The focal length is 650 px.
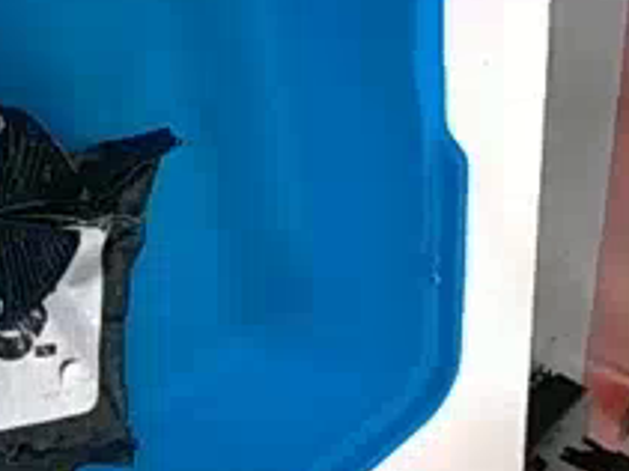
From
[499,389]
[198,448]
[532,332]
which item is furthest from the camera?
[532,332]

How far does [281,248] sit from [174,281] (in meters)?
0.051

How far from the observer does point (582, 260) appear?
2.514m

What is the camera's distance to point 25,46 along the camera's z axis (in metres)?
0.196

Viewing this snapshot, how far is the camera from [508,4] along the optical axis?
0.359m

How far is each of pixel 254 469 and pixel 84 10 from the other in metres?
0.178

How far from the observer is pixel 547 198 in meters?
2.136

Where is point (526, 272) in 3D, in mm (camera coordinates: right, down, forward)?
(157, 28, 490)

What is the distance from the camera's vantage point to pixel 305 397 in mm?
276

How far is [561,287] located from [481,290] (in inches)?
85.59

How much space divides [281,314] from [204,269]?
4.8 centimetres

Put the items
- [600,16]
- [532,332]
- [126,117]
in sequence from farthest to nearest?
[532,332], [600,16], [126,117]

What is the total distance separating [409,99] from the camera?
22.6cm

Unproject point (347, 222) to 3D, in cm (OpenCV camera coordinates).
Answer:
(1.3, -0.6, 26.8)

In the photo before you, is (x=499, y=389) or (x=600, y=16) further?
(x=600, y=16)

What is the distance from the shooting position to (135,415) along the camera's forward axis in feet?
0.863

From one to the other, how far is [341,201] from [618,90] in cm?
227.8

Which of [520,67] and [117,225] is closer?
[117,225]

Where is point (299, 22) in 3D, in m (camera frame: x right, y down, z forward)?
(-0.006, -0.078, 0.234)

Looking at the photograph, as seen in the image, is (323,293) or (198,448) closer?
(198,448)

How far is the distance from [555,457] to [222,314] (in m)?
1.944

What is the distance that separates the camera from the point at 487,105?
380 mm

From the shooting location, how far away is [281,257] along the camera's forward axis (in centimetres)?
28.8
